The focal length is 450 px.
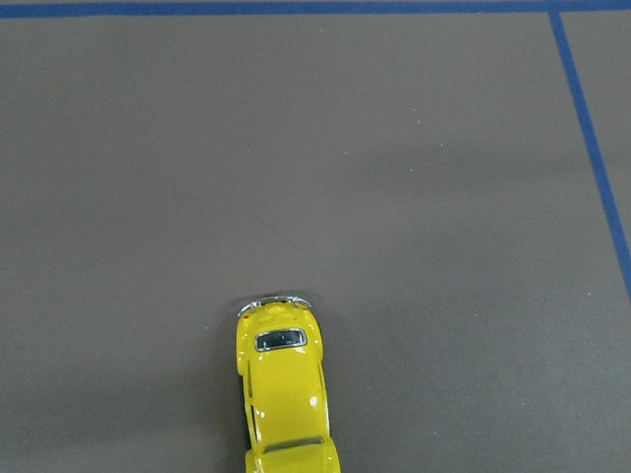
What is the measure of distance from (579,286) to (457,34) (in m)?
0.198

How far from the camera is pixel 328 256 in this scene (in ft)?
0.928

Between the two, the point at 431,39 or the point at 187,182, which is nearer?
the point at 187,182

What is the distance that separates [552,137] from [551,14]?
0.346 feet

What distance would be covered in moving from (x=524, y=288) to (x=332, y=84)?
18.6 centimetres

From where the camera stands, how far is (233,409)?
0.835ft

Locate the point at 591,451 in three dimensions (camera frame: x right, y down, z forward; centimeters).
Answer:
(16.9, 13.4, 27.8)

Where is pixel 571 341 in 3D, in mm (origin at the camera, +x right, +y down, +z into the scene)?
(165, 69, 293)

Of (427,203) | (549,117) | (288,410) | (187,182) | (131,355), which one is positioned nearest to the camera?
(288,410)

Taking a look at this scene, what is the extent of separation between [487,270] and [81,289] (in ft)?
0.813

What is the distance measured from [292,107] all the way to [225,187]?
7.1cm

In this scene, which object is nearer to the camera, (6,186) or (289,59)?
(6,186)

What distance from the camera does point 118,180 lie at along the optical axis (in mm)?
274

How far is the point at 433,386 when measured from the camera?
274mm

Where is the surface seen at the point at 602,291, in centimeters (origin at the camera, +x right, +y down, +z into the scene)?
(19.3, 3.8, 30.5)

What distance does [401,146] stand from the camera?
30.8 centimetres

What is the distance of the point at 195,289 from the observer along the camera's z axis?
26.7cm

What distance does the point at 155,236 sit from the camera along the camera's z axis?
270 mm

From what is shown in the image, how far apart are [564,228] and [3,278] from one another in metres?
0.351

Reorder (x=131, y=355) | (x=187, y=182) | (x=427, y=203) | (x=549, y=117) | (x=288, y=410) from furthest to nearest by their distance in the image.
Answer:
1. (x=549, y=117)
2. (x=427, y=203)
3. (x=187, y=182)
4. (x=131, y=355)
5. (x=288, y=410)

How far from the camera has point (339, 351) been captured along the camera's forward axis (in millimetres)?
270

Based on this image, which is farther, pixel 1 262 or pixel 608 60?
pixel 608 60

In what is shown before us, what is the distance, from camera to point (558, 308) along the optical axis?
0.297m
